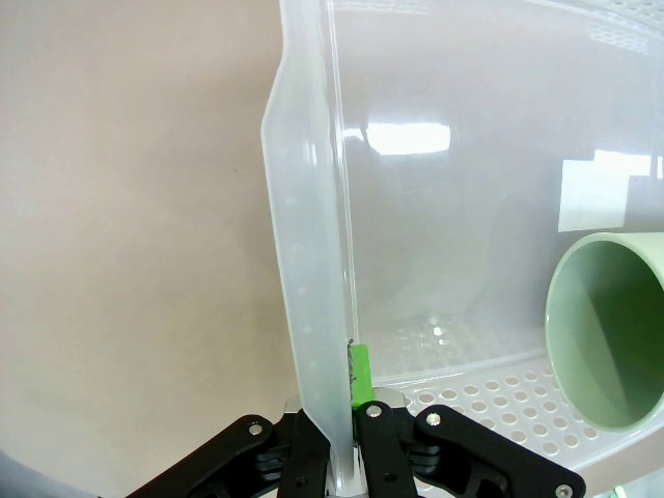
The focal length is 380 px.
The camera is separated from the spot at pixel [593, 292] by 17.9 centimetres.
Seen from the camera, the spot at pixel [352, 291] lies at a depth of 18.6 centimetres.
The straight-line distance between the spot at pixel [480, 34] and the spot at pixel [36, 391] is 39.9 centimetres.
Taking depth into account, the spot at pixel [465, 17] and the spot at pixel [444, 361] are 18.0 centimetres apart.
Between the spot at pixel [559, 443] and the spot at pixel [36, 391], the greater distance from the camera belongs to the spot at pixel [36, 391].
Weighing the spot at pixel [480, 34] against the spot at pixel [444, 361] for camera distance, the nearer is the spot at pixel [480, 34].
